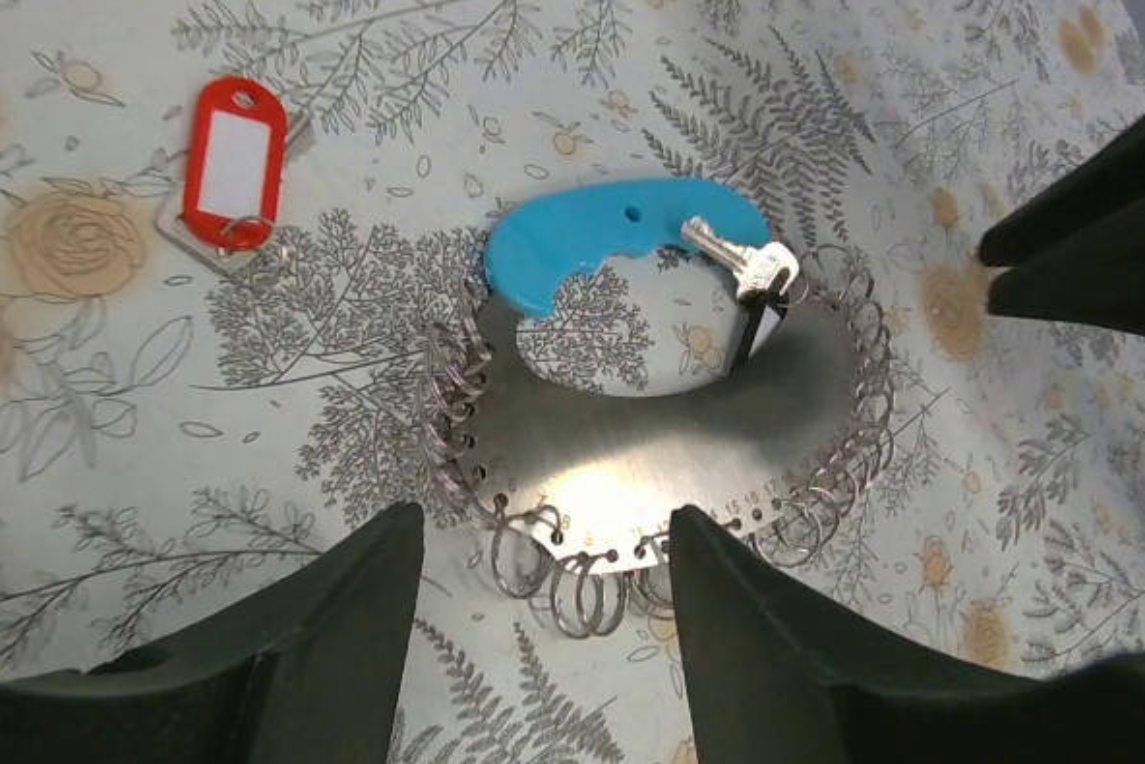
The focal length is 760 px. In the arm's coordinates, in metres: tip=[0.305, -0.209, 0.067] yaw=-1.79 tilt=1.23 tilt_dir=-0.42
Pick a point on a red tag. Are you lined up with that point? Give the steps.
Red tag: pixel (234, 163)
Where the gripper would land if lowered vertically: (437, 550)
Gap right in the image ≈ -0.061 m
Gap up in the image ≈ 0.093 m
Image right, in the arm's axes = (cos(yaw), sin(yaw)) = (cos(-1.79), sin(-1.79)) = (-0.217, -0.976)
Image up, in the arm's axes = (-sin(yaw), cos(yaw)) = (0.976, -0.217)
Move = gap right · image right + gap up · image up = -0.061 · (-0.217, -0.976) + 0.093 · (0.976, -0.217) = (0.104, 0.039) m
Target = tip + move = (0.305, -0.209) + (0.104, 0.039) = (0.409, -0.170) m
Length of the move = √(0.104² + 0.039²) = 0.111 m
Lined up (within 0.02 m)? 0.111 ≥ 0.02, so no
